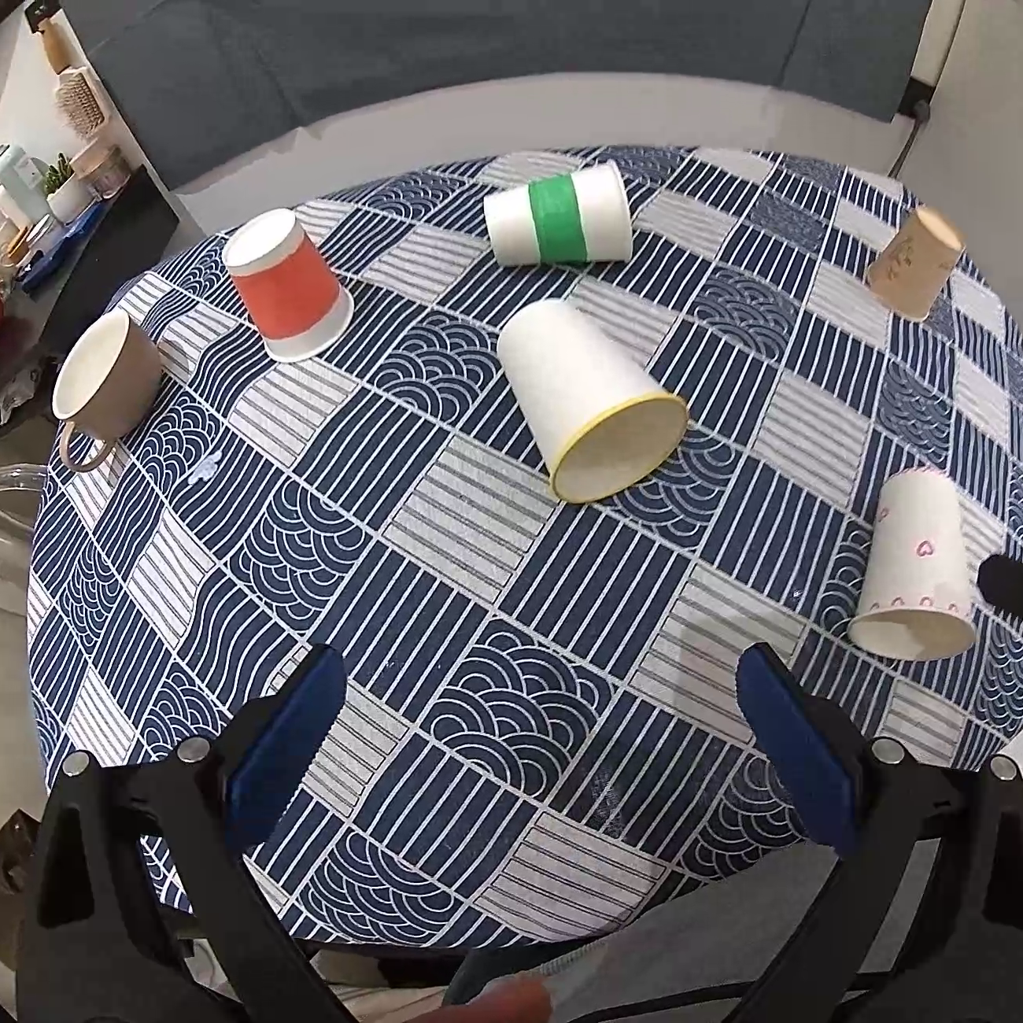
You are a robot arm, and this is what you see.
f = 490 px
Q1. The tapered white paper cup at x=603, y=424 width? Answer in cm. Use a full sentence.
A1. Side to side, the width of the tapered white paper cup at x=603, y=424 is about 6.1 cm.

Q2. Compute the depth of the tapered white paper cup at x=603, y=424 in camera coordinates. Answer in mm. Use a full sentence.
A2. In this image, the depth of the tapered white paper cup at x=603, y=424 is roughly 214 mm.

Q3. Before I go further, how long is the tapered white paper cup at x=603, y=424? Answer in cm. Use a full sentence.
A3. End to end, the tapered white paper cup at x=603, y=424 spans about 10.6 cm.

